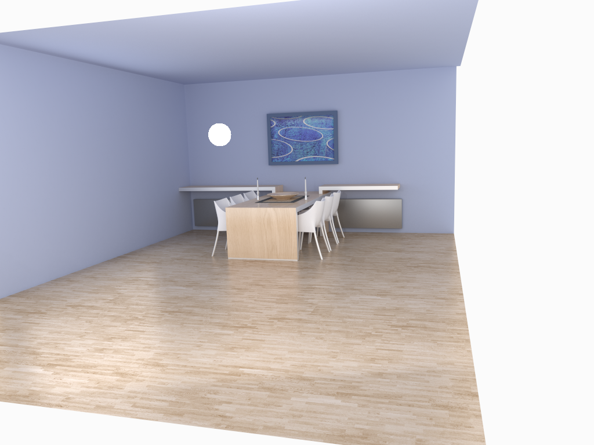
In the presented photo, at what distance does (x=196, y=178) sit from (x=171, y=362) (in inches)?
247

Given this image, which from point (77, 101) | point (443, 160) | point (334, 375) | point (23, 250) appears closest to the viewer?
point (334, 375)

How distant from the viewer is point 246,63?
7253 mm

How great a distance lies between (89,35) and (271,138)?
422cm

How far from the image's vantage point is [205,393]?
3245 mm

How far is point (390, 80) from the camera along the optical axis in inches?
333

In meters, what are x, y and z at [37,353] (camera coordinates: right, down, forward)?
(-2.01, 1.02, 3.97)

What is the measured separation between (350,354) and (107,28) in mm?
3781

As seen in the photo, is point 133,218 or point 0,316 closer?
point 0,316

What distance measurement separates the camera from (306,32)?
5.36 m

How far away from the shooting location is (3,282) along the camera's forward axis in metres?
5.55

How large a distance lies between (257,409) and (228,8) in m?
3.23

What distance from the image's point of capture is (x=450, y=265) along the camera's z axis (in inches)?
251

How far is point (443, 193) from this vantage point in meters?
8.51

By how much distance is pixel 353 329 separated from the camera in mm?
4289

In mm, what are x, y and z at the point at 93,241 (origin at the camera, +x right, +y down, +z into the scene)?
(-2767, 257, 7000)

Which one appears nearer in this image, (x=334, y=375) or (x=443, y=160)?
(x=334, y=375)

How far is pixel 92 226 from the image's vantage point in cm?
697

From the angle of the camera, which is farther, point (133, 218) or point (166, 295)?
point (133, 218)

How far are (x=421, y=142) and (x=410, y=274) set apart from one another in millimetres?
3217

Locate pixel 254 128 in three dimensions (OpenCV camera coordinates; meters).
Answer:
(-0.75, -1.69, 9.20)

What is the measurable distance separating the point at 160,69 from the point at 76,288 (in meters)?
3.48

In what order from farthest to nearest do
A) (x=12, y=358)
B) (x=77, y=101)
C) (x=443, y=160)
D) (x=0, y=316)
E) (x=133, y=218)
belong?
1. (x=443, y=160)
2. (x=133, y=218)
3. (x=77, y=101)
4. (x=0, y=316)
5. (x=12, y=358)
